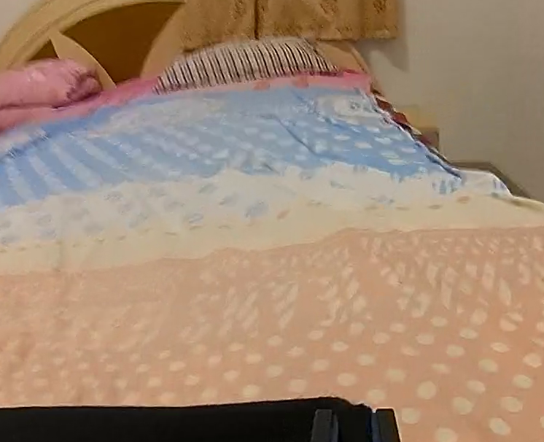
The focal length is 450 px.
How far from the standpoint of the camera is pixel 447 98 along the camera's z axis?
71.14 inches

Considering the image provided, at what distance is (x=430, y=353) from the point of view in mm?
218

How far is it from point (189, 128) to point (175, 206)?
412 mm

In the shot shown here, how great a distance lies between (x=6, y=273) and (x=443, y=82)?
1.80m

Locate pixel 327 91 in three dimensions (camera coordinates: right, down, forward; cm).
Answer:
(13.9, -35.2, 117.1)

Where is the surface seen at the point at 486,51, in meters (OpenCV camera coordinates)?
(0.879, -0.780, 1.695)

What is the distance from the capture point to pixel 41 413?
196mm

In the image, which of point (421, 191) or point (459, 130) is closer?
point (421, 191)

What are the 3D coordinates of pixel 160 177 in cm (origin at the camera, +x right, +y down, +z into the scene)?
(-16.5, -6.7, 65.0)

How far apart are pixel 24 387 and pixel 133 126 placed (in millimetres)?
830

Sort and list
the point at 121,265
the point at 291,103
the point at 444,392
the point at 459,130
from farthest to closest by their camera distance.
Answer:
the point at 459,130, the point at 291,103, the point at 121,265, the point at 444,392

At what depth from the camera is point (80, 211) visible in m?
0.58

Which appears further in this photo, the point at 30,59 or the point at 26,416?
the point at 30,59

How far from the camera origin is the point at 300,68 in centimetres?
148.7

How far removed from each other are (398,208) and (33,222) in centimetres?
48.6

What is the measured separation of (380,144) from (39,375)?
59.0 cm

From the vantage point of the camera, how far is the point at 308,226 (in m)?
0.42

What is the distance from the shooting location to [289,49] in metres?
1.56

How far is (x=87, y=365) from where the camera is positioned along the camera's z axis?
28.1 cm

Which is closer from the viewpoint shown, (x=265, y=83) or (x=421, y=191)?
(x=421, y=191)

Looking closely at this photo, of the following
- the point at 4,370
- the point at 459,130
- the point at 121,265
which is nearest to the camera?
the point at 4,370

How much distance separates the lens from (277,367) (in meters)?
0.24

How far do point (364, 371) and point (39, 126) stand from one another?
135.2 cm
